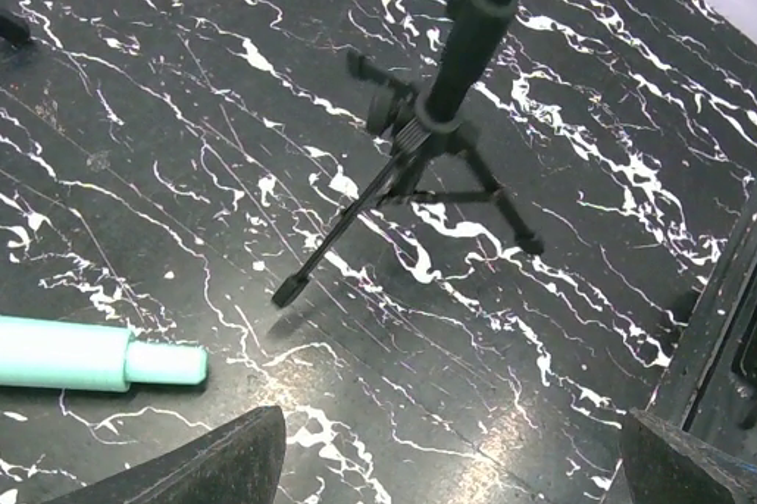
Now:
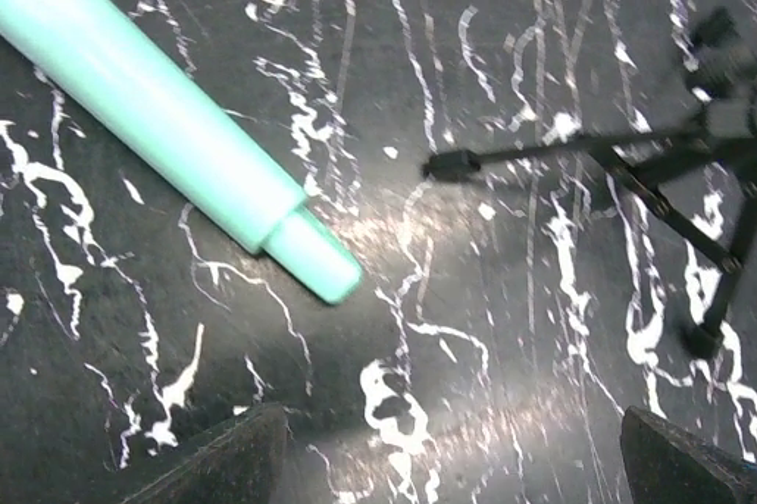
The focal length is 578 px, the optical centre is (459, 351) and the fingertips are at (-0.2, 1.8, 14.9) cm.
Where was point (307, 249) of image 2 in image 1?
[155, 358]
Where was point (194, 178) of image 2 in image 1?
[50, 369]
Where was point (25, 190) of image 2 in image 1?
out of view
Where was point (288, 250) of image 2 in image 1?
[144, 369]
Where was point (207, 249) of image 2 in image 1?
[94, 414]
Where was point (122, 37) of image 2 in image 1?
out of view
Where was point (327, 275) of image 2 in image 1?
[182, 366]
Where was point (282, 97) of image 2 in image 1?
[74, 292]
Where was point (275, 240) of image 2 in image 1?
[130, 368]
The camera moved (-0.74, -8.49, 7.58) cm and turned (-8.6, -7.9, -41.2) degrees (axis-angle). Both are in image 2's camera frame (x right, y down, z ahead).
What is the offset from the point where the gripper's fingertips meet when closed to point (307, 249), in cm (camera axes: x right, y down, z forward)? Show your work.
Same point in image 1: (155, 358)
Lens distortion: small
Corrected for the turn = (155, 358) rotated by (8.6, 7.9, 41.2) degrees = (333, 108)
Parallax in y = 108 - 249 = -141 px
Pixels from centre = 108 - 351 = -243 px
Depth = (focal length * move down - pixels from centre * move ahead) / parallax = (578 * (-8.49) - (-243) * 7.58) / (-141) = (-4907.22 - (-1841.94)) / (-141) = -3065.28 / (-141) = 21.7 cm
Right of the camera = (x - centre x) * depth / focal length = (307 - 459) * 21.7 / 578 = -5.7 cm
Down from the camera = (y - centre y) * depth / focal length = (249 - 351) * 21.7 / 578 = -3.8 cm
Offset = (right, down, depth) - fingertips = (-5.7, -3.8, 21.7) - (-0.2, 1.8, 14.9) = (-5.5, -5.6, 6.8) cm
Between the fingers? no
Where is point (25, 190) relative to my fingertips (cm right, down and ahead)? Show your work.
Same point in image 1: out of view, so can't triangulate
Depth by eye ≈ 21.1 cm
Right of the camera ≈ -16.1 cm
Down from the camera ≈ -6.0 cm
Offset = (right, down, depth) - fingertips = (-16.1, -6.0, 21.1) - (-0.2, 1.8, 14.9) = (-15.9, -7.8, 6.2) cm
Between the fingers? no
